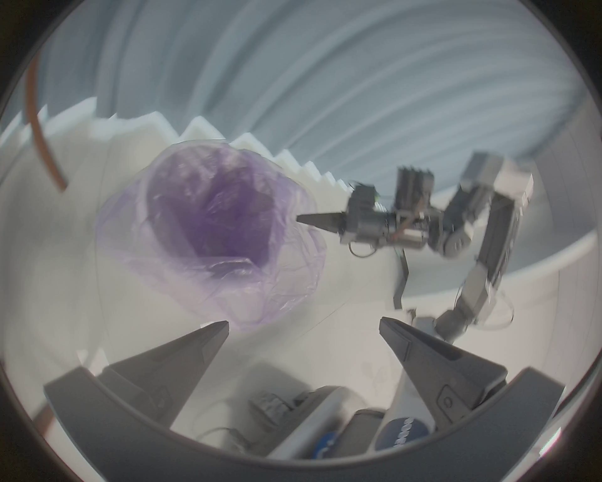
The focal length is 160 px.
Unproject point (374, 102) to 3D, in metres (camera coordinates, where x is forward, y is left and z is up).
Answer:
(0.465, -0.279, 0.529)

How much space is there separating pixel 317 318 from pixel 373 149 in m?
0.92

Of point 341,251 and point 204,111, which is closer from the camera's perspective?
point 204,111

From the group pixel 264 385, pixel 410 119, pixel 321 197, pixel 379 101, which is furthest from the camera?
pixel 321 197

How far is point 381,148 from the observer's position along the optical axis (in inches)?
31.08

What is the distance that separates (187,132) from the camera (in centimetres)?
40.8

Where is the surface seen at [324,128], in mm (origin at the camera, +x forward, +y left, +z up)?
(596, -98, 479)

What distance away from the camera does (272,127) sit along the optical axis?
543 millimetres

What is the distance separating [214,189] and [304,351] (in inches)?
23.72

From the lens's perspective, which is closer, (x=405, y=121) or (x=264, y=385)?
(x=264, y=385)

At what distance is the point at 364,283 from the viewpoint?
3.508ft

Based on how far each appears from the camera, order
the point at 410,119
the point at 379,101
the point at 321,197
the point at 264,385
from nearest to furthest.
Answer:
1. the point at 264,385
2. the point at 379,101
3. the point at 410,119
4. the point at 321,197

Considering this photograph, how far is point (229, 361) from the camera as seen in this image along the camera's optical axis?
13.59 inches

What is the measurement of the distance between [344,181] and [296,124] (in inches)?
28.54

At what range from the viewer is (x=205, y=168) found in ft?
0.71

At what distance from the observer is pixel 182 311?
0.31 meters

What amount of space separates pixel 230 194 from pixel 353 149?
0.74 meters

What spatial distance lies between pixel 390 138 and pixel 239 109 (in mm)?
688

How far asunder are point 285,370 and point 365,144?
1030 millimetres

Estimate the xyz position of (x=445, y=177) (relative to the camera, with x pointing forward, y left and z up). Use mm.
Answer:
(1337, -1582, 701)

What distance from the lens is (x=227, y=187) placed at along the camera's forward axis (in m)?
0.26

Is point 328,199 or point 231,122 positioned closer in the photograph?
point 231,122

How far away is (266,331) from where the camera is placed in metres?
0.46
